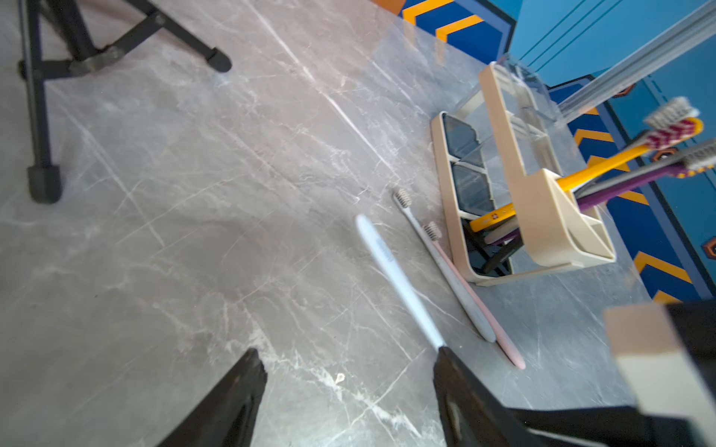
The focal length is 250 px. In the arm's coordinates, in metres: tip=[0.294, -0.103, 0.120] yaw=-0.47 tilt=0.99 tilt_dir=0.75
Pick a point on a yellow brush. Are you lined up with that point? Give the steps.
Yellow brush: at (604, 164)
Where the gripper would land if lowered vertically: (282, 353)
Offset right in the image ~ 0.217 m
Offset up in the image ~ 0.131 m
Image right, in the arm's axes = (cos(yaw), sin(yaw)) = (cos(-0.47), sin(-0.47)) = (0.892, -0.453)
Image up, in the arm's axes = (-sin(yaw), cos(yaw)) = (0.453, 0.892)
Move = offset right * image right + offset up * image up = 0.217 * (0.892, -0.453) + 0.131 * (0.453, 0.892) = (0.253, 0.019) m
New position = tip + move = (0.294, -0.103) + (0.253, 0.019) = (0.547, -0.084) m
Length of the move = sqrt(0.253**2 + 0.019**2) = 0.254 m
Lined up (within 0.02 m)? 0.254 >= 0.02, so no
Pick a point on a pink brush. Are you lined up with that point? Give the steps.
Pink brush: at (476, 298)
Where the gripper would land if lowered vertically: (282, 353)
Offset right in the image ~ 0.209 m
Offset up in the image ~ 0.048 m
Image right, in the arm's axes = (cos(yaw), sin(yaw)) = (cos(-0.47), sin(-0.47)) = (0.892, -0.453)
Image up, in the arm's axes = (-sin(yaw), cos(yaw)) = (0.453, 0.892)
Move = offset right * image right + offset up * image up = 0.209 * (0.892, -0.453) + 0.048 * (0.453, 0.892) = (0.208, -0.052) m
New position = tip + move = (0.294, -0.103) + (0.208, -0.052) = (0.502, -0.155) m
Length of the move = sqrt(0.208**2 + (-0.052)**2) = 0.214 m
Lined up (within 0.02 m)? 0.214 >= 0.02, so no
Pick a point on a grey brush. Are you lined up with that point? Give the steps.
Grey brush: at (445, 267)
Where the gripper would land if lowered vertically: (282, 353)
Offset right in the image ~ 0.169 m
Offset up in the image ~ 0.077 m
Image right, in the arm's axes = (cos(yaw), sin(yaw)) = (cos(-0.47), sin(-0.47)) = (0.892, -0.453)
Image up, in the arm's axes = (-sin(yaw), cos(yaw)) = (0.453, 0.892)
Move = offset right * image right + offset up * image up = 0.169 * (0.892, -0.453) + 0.077 * (0.453, 0.892) = (0.186, -0.008) m
New position = tip + move = (0.294, -0.103) + (0.186, -0.008) = (0.480, -0.111) m
Length of the move = sqrt(0.186**2 + (-0.008)**2) = 0.186 m
Lined up (within 0.02 m)? 0.186 >= 0.02, so no
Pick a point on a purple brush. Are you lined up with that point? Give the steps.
Purple brush: at (628, 185)
Where the gripper would land if lowered vertically: (282, 353)
Offset right in the image ~ 0.264 m
Offset up in the image ~ 0.125 m
Image right, in the arm's axes = (cos(yaw), sin(yaw)) = (cos(-0.47), sin(-0.47)) = (0.892, -0.453)
Image up, in the arm's axes = (-sin(yaw), cos(yaw)) = (0.453, 0.892)
Move = offset right * image right + offset up * image up = 0.264 * (0.892, -0.453) + 0.125 * (0.453, 0.892) = (0.292, -0.008) m
New position = tip + move = (0.294, -0.103) + (0.292, -0.008) = (0.586, -0.111) m
Length of the move = sqrt(0.292**2 + (-0.008)**2) = 0.292 m
Lined up (within 0.02 m)? 0.292 >= 0.02, so no
